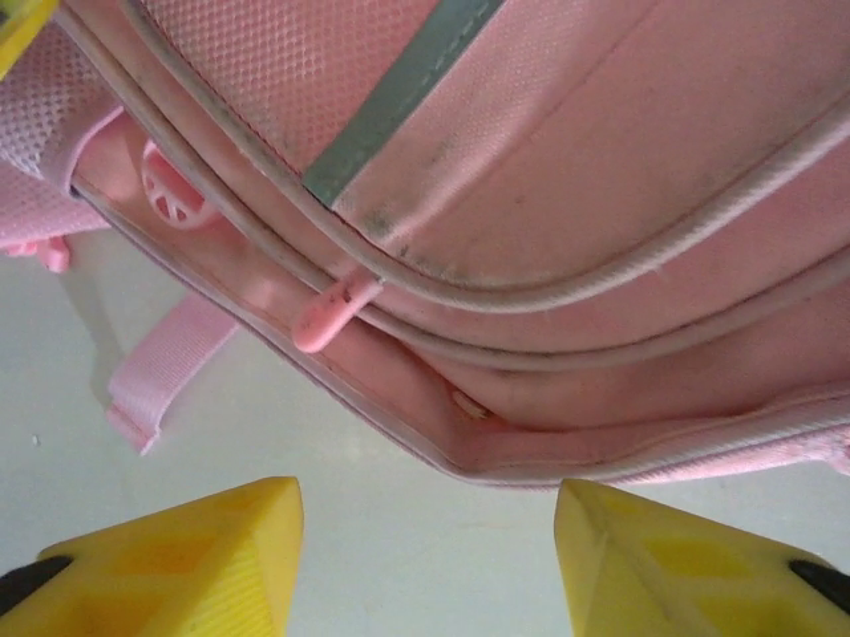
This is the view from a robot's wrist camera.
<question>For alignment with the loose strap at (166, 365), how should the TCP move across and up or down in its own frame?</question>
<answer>Left: 4.4 inches; down: 1.8 inches.</answer>
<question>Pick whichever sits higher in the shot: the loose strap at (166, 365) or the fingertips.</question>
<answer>The loose strap at (166, 365).</answer>
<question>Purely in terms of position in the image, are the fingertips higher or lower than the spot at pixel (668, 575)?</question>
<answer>Higher.</answer>
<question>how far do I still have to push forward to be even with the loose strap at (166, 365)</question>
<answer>4.7 inches.</answer>
